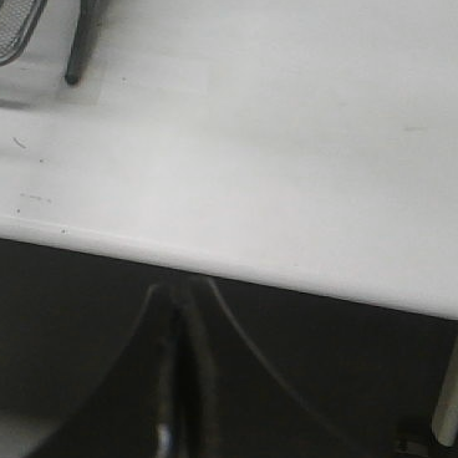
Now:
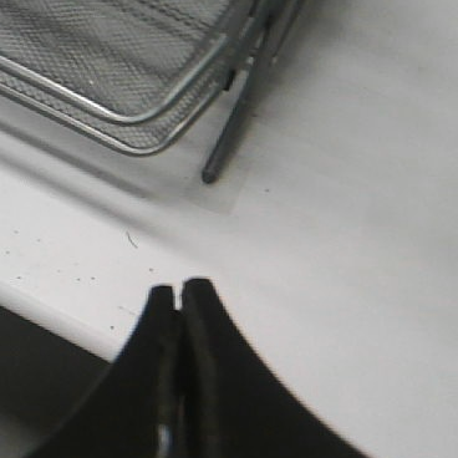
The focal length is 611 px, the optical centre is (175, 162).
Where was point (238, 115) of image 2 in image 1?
[82, 24]
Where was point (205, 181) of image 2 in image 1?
[70, 83]
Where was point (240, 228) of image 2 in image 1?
[107, 111]
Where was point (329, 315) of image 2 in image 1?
[192, 156]
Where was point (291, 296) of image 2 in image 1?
[159, 150]
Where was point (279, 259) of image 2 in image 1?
[143, 126]
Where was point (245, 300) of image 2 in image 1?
[123, 163]
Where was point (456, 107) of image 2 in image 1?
out of view
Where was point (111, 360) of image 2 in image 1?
[22, 232]
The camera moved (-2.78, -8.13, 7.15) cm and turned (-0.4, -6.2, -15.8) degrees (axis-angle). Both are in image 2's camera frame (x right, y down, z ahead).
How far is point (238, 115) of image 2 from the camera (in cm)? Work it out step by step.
In image 1: (82, 24)
Lens distortion: small
With the camera's turn undone = (82, 24) rotated by (0.4, 6.2, 15.8) degrees = (189, 10)
Shift in y = 10 - 115 = -105 px
Pixels from centre = 10 - 162 = -152 px
Depth = (focal length × move down - pixels from centre × move ahead) / shift = (611 × (-8.13) - (-152) × 7.15) / (-105) = (-4967.43 - (-1086.8)) / (-105) = -3880.63 / (-105) = 37.0 cm
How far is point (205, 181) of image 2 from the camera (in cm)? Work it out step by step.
In image 1: (70, 83)
Lens distortion: small
With the camera's turn undone = (70, 83) rotated by (0.4, 6.2, 15.8) degrees = (162, 63)
Shift in y = 63 - 181 = -118 px
Pixels from centre = 63 - 162 = -99 px
Depth = (focal length × move down - pixels from centre × move ahead) / shift = (611 × (-8.13) - (-99) × 7.15) / (-118) = (-4967.43 - (-707.85)) / (-118) = -4259.58 / (-118) = 36.1 cm
